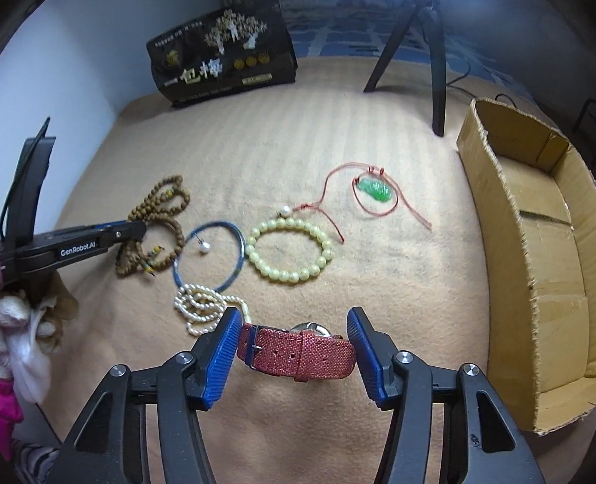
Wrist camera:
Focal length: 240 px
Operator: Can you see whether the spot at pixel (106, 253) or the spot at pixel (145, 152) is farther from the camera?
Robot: Probably the spot at pixel (145, 152).
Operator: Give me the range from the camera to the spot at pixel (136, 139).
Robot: Approximately 33.6 cm.
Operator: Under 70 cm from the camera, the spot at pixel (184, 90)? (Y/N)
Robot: Y
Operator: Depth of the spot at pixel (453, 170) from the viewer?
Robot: Somewhere near 18.7 cm.
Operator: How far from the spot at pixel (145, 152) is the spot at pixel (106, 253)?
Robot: Looks like 17.7 cm.
